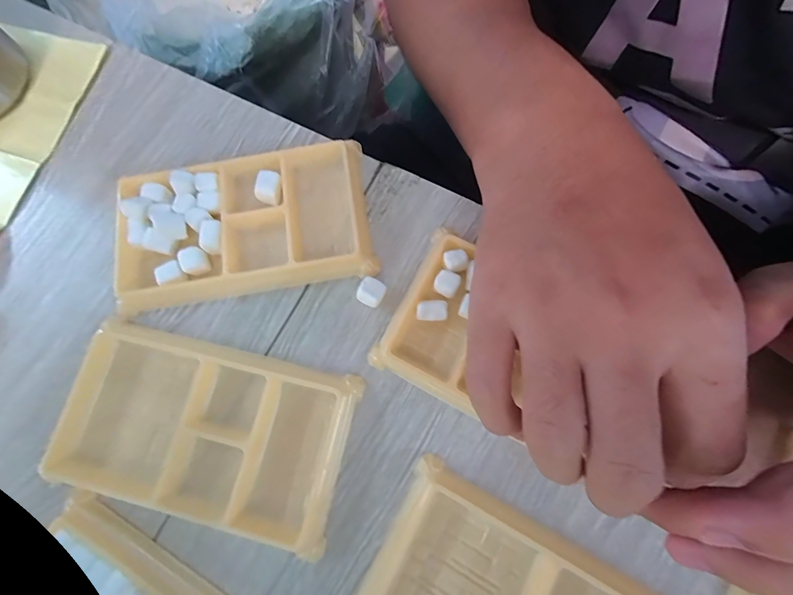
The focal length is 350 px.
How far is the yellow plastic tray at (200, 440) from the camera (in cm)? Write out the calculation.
Edge pixels: (65, 403), (338, 469)
Real span ≈ 13.3 cm
Span in pixels = √((338 - 65)² + (469 - 403)²) = 281 px
Depth = focal length × real span / span in pixels = 350 × 13.3 / 281 = 16.6 cm
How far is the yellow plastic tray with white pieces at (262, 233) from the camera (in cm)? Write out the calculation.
Edge pixels: (115, 249), (365, 206)
Real span ≈ 13.6 cm
Span in pixels = √((365 - 115)² + (249 - 206)²) = 254 px
Depth = focal length × real span / span in pixels = 350 × 13.6 / 254 = 18.7 cm
